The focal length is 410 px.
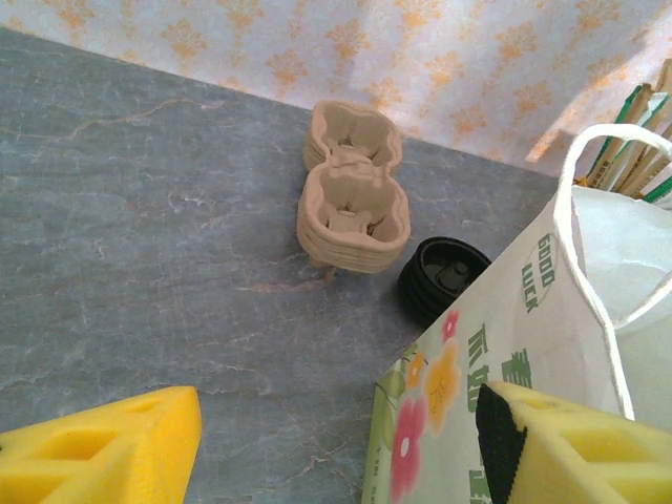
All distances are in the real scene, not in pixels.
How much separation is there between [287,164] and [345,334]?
0.235 metres

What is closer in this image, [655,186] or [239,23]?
[655,186]

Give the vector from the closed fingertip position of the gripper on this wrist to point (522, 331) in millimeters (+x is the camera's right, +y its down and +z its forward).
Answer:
(82, -1, 85)

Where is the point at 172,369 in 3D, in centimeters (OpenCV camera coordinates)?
(-13.2, 9.7, 34.2)

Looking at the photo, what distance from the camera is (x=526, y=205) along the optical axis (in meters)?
0.613

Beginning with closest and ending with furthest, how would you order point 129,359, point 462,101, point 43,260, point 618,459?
point 618,459, point 129,359, point 43,260, point 462,101

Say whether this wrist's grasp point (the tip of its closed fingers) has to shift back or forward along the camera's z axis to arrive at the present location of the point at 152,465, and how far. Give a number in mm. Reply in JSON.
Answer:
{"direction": "back", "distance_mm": 20}

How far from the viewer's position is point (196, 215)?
437 millimetres

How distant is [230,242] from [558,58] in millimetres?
503

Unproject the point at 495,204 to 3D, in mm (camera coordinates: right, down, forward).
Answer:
(236, -70, 591)

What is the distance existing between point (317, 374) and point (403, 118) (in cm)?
43.2

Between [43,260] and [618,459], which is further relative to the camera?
[43,260]

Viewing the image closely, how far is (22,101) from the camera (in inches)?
18.21

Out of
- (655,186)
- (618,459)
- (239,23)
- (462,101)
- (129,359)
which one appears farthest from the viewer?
(462,101)

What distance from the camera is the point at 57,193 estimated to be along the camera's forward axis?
406 millimetres

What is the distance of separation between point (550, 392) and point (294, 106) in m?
0.533

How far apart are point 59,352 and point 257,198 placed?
0.799ft

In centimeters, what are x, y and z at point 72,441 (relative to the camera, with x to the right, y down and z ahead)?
(-4.6, 3.3, 7.2)

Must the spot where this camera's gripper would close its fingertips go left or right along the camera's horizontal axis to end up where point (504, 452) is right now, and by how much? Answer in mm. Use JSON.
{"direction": "right", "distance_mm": 32}

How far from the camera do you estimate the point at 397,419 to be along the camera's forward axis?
0.974 feet

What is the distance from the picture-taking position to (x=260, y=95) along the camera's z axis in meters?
0.600

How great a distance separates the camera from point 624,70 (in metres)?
0.569

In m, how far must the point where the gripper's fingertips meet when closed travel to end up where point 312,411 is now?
0.279

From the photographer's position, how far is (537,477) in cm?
6.6

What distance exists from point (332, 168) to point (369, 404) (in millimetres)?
234

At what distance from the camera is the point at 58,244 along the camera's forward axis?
37.7 centimetres

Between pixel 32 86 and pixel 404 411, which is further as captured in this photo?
pixel 32 86
